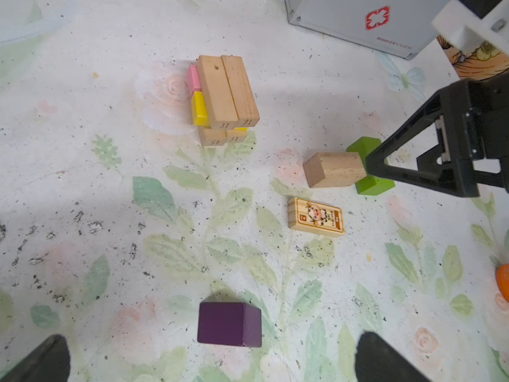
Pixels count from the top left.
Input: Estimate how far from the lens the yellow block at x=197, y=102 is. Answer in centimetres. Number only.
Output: 29.7
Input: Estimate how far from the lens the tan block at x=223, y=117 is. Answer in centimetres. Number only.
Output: 28.3
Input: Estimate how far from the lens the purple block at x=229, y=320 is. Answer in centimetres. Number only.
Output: 23.6
